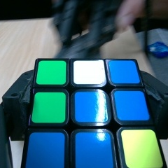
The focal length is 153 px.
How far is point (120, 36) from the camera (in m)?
0.363
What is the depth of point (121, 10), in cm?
14.7
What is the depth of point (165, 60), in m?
1.284
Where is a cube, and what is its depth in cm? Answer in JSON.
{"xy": [88, 112], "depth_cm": 7.3}
